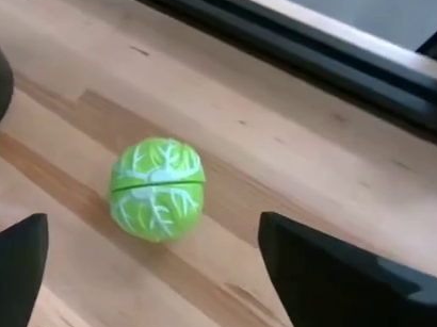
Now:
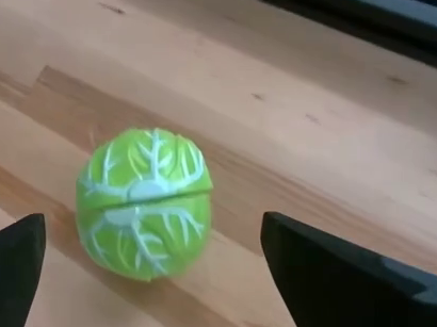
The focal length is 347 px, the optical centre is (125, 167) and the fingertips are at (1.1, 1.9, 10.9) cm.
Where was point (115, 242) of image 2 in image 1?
[137, 210]
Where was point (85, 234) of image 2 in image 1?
[115, 206]
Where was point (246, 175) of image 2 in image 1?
[230, 177]
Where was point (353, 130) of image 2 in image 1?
[307, 150]
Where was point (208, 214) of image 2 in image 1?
[201, 198]
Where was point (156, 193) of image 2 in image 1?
[167, 179]
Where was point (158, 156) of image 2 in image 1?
[169, 155]
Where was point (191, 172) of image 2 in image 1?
[191, 167]
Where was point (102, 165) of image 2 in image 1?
[132, 158]
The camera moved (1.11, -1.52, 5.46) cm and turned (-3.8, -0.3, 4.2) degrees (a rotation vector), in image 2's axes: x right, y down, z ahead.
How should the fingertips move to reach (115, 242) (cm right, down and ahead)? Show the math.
Same point in image 1: (137, 210)
Lens distortion: small
Corrected for the turn = (137, 210) rotated by (3.8, 0.3, -4.2) degrees = (141, 186)
Shift in y = 186 - 242 = -56 px
Pixels from centre = 186 - 167 = 19 px
Depth = (focal length × move down - pixels from centre × move ahead) / shift = (347 × (-1.52) - 19 × 5.46) / (-56) = (-527.44 - 103.74) / (-56) = -631.18 / (-56) = 11.3 cm
Right of the camera = (x - centre x) × depth / focal length = (115 - 125) × 11.3 / 347 = -0.3 cm
Down from the camera = (y - centre y) × depth / focal length = (242 - 167) × 11.3 / 347 = 2.4 cm
Offset = (right, down, depth) - fingertips = (-0.3, 2.4, 11.3) - (1.1, 1.9, 10.9) = (-1.4, 0.5, 0.4) cm
Between the fingers? yes
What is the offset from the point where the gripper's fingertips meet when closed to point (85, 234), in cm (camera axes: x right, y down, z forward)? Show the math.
Same point in image 1: (115, 206)
Lens distortion: small
Corrected for the turn = (115, 206) rotated by (3.8, 0.3, -4.2) degrees = (119, 183)
Shift in y = 183 - 234 = -51 px
Pixels from centre = 183 - 167 = 16 px
Depth = (focal length × move down - pixels from centre × move ahead) / shift = (347 × (-1.52) - 16 × 5.46) / (-51) = (-527.44 - 87.36) / (-51) = -614.8 / (-51) = 12.1 cm
Right of the camera = (x - centre x) × depth / focal length = (85 - 125) × 12.1 / 347 = -1.4 cm
Down from the camera = (y - centre y) × depth / focal length = (234 - 167) × 12.1 / 347 = 2.3 cm
Offset = (right, down, depth) - fingertips = (-1.4, 2.3, 12.1) - (1.1, 1.9, 10.9) = (-2.5, 0.4, 1.2) cm
Between the fingers? maybe
